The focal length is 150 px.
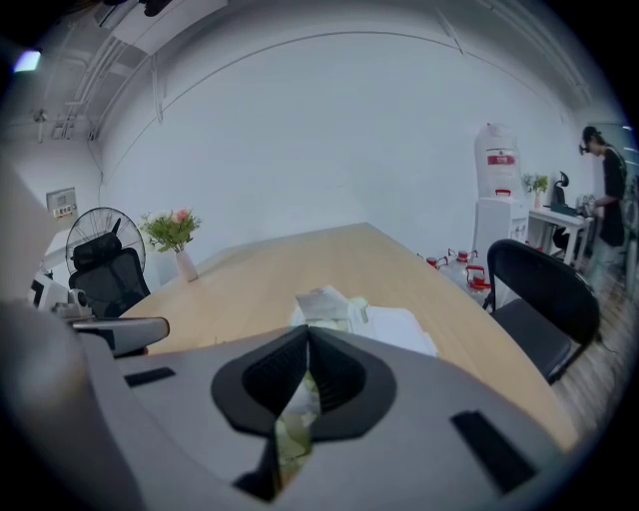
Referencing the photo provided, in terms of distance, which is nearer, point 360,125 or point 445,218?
point 360,125

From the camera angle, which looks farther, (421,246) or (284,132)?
(421,246)

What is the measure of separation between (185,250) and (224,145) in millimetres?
730

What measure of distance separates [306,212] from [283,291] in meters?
0.627

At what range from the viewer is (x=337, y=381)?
0.075m

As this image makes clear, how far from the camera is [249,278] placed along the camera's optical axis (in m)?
0.430

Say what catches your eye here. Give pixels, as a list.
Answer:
- person [609, 191]

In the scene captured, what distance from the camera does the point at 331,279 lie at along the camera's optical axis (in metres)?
0.340

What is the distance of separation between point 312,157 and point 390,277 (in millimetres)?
768

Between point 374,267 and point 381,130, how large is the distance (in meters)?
0.827

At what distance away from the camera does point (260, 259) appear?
1.905 feet

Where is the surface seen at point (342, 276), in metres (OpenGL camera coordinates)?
(0.067, -0.054, -0.343)

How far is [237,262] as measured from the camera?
599mm

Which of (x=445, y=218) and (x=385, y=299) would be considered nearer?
(x=385, y=299)

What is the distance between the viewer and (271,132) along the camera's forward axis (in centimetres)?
72.0

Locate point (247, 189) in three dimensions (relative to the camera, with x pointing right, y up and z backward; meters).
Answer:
(-0.410, 0.399, -0.843)

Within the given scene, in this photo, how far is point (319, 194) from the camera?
0.822 metres

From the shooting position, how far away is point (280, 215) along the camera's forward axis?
2.891 ft
